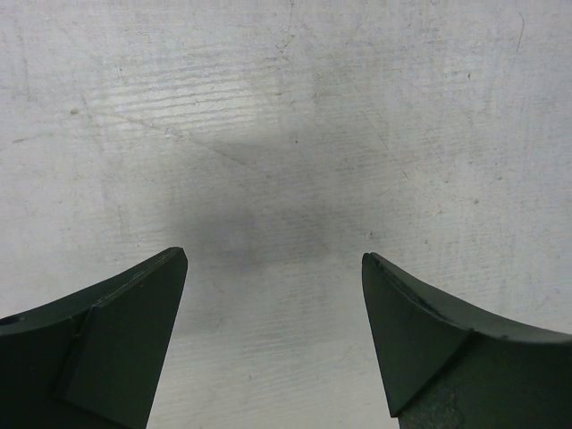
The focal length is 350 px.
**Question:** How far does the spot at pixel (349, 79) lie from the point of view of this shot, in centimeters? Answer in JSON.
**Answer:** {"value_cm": 18.9}

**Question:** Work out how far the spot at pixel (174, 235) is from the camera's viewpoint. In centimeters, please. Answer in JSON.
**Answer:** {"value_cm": 19.5}

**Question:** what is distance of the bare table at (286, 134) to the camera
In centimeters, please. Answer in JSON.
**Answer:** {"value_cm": 19.1}

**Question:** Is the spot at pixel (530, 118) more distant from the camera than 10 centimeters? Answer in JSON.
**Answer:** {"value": true}

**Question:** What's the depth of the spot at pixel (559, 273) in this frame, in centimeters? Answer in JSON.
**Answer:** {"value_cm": 23.8}

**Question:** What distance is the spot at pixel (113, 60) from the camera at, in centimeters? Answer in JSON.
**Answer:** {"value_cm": 17.1}

